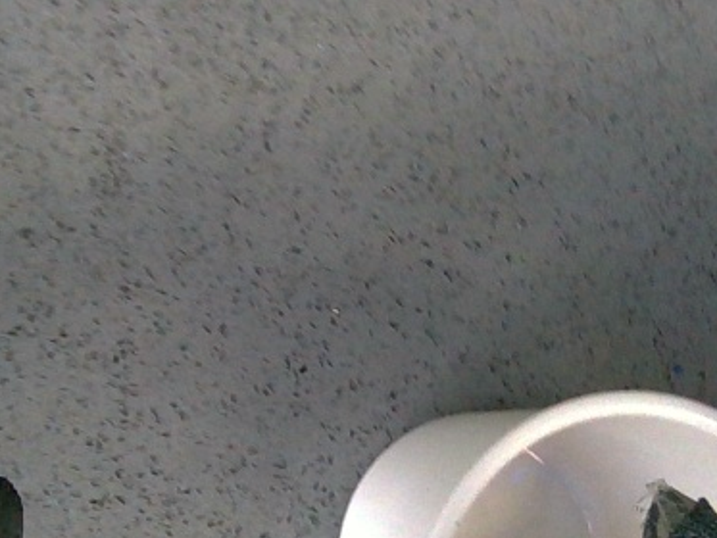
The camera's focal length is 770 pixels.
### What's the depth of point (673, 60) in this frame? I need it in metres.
About 0.284 m from the camera.

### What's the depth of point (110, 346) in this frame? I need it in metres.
About 0.212 m from the camera.

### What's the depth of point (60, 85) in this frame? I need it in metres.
About 0.227 m from the camera.

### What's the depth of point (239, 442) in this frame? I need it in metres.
About 0.216 m from the camera.

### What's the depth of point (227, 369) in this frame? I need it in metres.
About 0.220 m from the camera.

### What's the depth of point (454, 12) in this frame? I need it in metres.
About 0.266 m from the camera.

